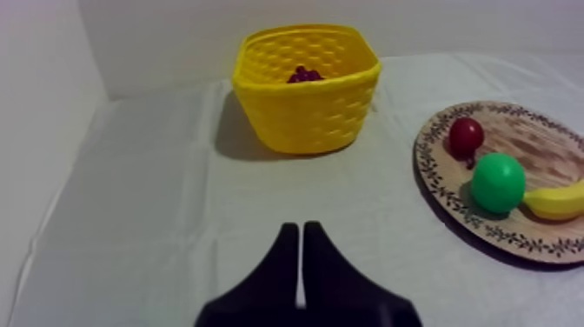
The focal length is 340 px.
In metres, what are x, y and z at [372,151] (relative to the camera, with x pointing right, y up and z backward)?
(0.109, 0.020, -0.448)

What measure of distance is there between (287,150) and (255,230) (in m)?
0.130

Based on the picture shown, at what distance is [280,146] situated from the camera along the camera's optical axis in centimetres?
44.7

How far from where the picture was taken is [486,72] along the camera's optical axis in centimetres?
60.7

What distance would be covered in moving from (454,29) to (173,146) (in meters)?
0.644

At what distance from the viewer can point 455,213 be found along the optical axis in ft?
1.094

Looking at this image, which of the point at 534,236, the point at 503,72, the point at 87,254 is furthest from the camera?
the point at 503,72

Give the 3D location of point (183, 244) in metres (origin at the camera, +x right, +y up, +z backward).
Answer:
(-0.120, -0.087, -0.354)

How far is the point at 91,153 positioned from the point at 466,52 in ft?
2.724

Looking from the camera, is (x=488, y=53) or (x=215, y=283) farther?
(x=488, y=53)

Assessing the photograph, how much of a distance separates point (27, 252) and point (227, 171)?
12.48 inches

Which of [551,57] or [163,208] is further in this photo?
[551,57]

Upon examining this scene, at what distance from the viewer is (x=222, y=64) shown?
2.163 feet

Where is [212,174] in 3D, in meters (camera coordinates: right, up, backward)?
(-0.106, -0.011, -0.444)

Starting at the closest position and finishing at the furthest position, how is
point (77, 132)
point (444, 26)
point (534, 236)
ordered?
point (534, 236) → point (77, 132) → point (444, 26)

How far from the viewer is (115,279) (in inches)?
12.61

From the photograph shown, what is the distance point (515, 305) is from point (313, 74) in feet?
1.414

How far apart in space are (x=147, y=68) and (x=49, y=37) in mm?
233

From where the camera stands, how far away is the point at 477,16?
64.1 cm

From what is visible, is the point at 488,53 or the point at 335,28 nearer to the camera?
the point at 335,28

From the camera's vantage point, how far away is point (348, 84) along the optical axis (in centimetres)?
37.6

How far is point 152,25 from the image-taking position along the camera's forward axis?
58.9cm

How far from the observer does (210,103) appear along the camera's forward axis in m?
0.599
